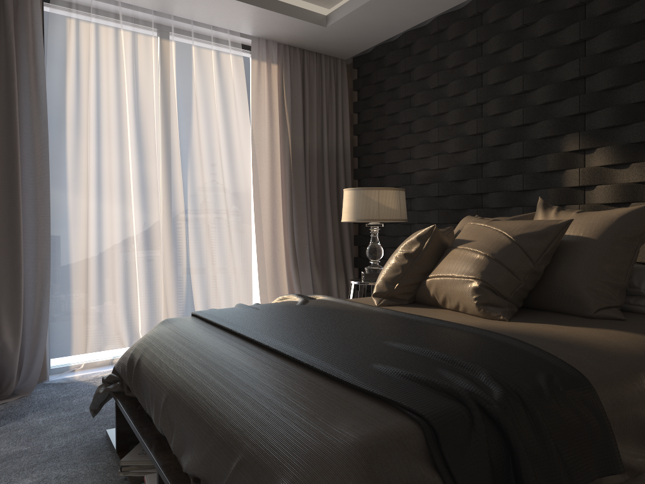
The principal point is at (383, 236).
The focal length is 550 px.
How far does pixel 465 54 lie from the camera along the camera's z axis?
12.4 ft

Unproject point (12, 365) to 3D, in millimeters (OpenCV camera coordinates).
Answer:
(-2118, 734, 3161)

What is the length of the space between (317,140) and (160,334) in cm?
285

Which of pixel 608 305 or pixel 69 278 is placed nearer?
pixel 608 305

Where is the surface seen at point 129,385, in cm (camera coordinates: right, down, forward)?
(-103, 60, 223)

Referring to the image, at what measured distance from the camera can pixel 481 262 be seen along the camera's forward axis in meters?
2.26

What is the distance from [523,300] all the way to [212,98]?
2.93 meters

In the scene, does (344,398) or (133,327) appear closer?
(344,398)

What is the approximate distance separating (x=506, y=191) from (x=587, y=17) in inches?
42.5

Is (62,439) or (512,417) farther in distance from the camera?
(62,439)

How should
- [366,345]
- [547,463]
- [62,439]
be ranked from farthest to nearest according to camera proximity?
[62,439] > [366,345] > [547,463]

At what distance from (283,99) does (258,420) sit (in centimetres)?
367

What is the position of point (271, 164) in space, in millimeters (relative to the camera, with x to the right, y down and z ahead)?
(-918, -595, 4559)

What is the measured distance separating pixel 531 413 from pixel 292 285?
3.51m

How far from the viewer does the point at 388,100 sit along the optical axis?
180 inches

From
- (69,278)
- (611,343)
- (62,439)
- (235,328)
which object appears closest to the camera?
(611,343)

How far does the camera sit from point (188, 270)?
4.07m

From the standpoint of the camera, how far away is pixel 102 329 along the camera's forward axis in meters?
3.73

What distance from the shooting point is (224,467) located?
1322mm

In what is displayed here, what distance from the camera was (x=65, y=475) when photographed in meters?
2.21

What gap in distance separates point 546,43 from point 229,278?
2.83m

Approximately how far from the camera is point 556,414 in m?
1.36

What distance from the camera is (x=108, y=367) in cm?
374
